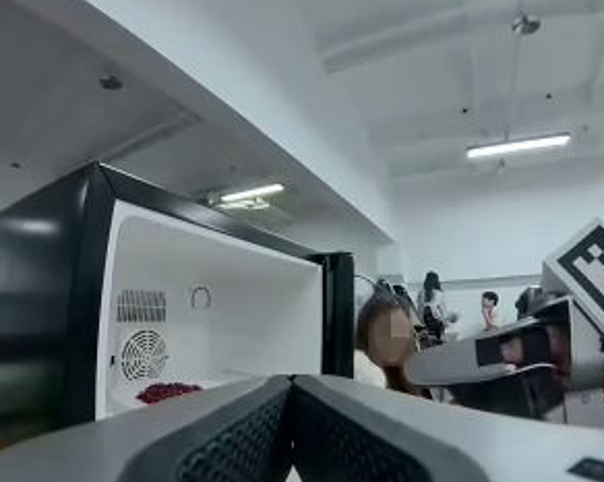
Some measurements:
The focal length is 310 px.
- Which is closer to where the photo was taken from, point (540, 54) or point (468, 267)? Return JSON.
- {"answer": "point (540, 54)"}
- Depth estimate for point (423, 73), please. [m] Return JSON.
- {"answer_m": 2.93}
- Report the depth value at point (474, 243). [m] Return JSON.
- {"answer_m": 4.45}
